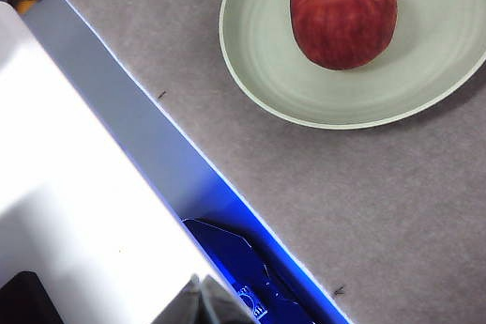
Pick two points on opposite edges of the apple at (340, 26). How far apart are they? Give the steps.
Physical span ~ 6.5 cm
Endpoints: (292, 26), (394, 26)
Span in pixels = 394 - 292 = 102 px
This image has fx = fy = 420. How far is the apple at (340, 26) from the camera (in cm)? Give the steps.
Depth = focal length * physical span / span in pixels = 420 * 6.5 / 102 = 26.8 cm
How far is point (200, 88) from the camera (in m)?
0.360
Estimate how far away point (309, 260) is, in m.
0.300
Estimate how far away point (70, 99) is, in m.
0.402
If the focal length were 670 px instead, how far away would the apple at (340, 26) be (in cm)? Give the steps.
Depth = focal length * physical span / span in pixels = 670 * 6.5 / 102 = 42.7 cm
